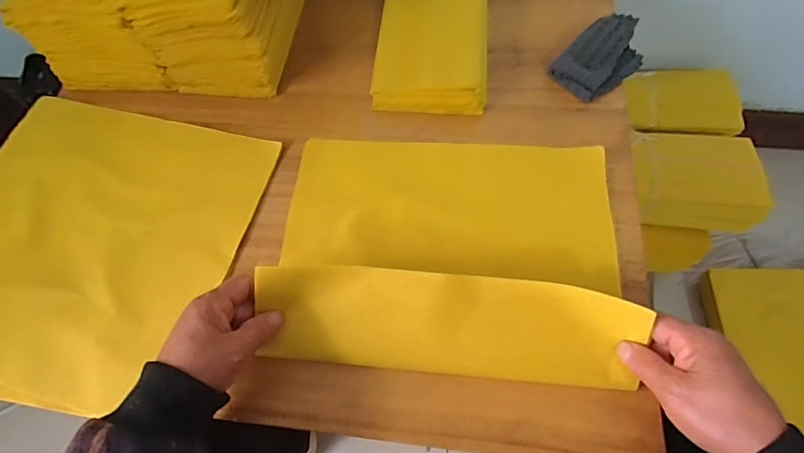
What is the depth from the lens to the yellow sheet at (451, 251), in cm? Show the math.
Edges: (255, 281), (655, 316)
Real size across the view ≈ 37.0 cm
Apparent size = √((655 − 255)² + (316 − 281)²) = 402 px
Focal length ≈ 440 px
Depth = focal length × real size / apparent size = 440 × 37.0 / 402 = 40.5 cm
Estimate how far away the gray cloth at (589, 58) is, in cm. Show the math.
Edges: (559, 84), (638, 18)
Real size across the view ≈ 11.9 cm
Apparent size = √((638 − 559)² + (84 − 18)²) = 103 px
Depth = focal length × real size / apparent size = 440 × 11.9 / 103 = 50.8 cm
